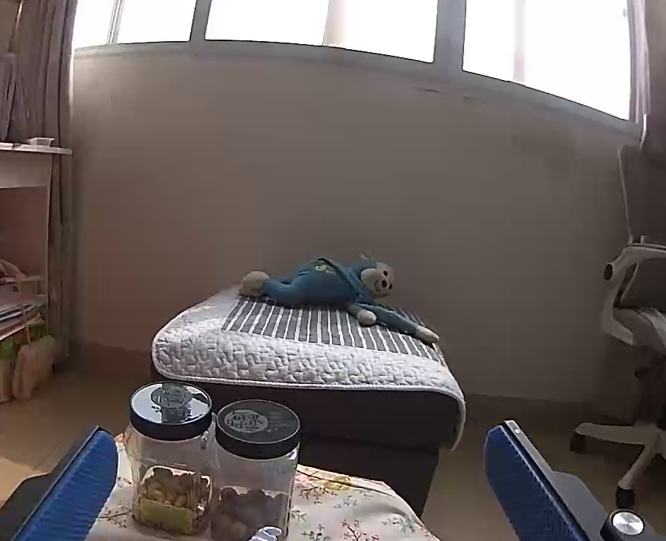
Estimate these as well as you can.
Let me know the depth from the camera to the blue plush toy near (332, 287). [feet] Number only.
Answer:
3.4
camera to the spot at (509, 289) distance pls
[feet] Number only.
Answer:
4.4
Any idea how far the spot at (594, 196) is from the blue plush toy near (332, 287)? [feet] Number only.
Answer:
3.1
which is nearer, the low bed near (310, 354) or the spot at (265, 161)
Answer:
low bed near (310, 354)
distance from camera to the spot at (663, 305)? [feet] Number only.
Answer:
3.6
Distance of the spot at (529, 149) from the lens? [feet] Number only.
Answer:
4.2
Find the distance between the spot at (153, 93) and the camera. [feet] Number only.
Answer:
4.1
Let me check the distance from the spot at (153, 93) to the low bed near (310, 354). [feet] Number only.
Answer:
3.2
